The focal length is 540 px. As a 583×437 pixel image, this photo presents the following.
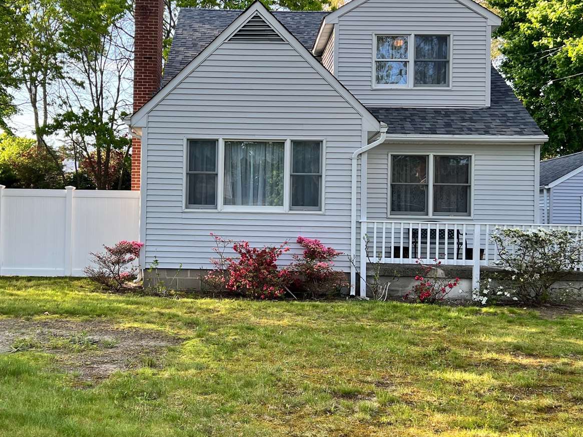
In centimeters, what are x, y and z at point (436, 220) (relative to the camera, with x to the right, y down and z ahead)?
(325, 4, 1274)

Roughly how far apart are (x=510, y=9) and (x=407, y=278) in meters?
17.5

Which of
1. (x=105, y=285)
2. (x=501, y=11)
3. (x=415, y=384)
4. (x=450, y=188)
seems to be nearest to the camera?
(x=415, y=384)

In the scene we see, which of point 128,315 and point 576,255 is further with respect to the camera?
point 576,255

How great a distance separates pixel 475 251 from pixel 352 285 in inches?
94.7

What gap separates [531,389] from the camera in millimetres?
5546

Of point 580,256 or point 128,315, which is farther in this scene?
point 580,256

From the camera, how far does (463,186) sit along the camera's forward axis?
1283cm

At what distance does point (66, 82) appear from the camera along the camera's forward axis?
2378 centimetres

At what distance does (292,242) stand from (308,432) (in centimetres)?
697

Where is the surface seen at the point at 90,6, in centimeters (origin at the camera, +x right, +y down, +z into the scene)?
(-878, -927, 2277)

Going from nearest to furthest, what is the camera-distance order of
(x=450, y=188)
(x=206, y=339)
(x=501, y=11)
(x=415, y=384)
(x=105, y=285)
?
(x=415, y=384)
(x=206, y=339)
(x=105, y=285)
(x=450, y=188)
(x=501, y=11)

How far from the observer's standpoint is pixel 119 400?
4500 millimetres

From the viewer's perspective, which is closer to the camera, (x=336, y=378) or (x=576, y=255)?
(x=336, y=378)

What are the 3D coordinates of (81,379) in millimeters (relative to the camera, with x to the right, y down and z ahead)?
(-2024, 1549, 5045)

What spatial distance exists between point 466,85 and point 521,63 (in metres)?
12.5

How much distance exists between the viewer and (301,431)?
414 centimetres

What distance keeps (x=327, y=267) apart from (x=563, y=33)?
55.6ft

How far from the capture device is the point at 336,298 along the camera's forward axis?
1078 centimetres

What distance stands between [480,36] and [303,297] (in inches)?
298

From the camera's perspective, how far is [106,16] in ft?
75.3

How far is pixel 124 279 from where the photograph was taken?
1099 cm

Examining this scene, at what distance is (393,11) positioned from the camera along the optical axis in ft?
42.7
